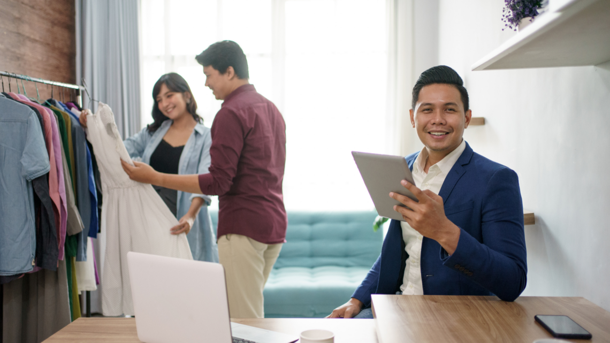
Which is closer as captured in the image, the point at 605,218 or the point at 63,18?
the point at 605,218

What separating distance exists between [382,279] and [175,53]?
2.98m

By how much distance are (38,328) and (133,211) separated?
0.75m

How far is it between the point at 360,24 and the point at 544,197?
2.40 m

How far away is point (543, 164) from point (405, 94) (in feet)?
6.62

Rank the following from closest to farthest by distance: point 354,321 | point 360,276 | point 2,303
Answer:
point 354,321 → point 2,303 → point 360,276

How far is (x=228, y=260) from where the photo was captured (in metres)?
1.80

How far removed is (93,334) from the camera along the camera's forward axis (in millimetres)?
1043

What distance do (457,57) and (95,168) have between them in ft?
7.55

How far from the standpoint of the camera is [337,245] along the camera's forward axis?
3299mm

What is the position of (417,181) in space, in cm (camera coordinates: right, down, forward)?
(38, 3, 145)

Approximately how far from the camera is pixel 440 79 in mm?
1299

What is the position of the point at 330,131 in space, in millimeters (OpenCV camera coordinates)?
(214, -338, 3605)

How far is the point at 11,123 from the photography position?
179cm

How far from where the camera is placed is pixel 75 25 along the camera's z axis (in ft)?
11.4

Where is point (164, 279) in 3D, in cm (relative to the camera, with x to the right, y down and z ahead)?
(-29, 22, 87)

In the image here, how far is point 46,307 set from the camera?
201 centimetres

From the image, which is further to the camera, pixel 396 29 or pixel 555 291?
pixel 396 29

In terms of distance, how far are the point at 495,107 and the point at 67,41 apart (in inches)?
126

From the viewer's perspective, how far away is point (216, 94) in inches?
75.4

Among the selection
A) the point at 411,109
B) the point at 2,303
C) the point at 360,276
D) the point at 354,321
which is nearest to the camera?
the point at 354,321

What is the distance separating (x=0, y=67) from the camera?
8.12 ft
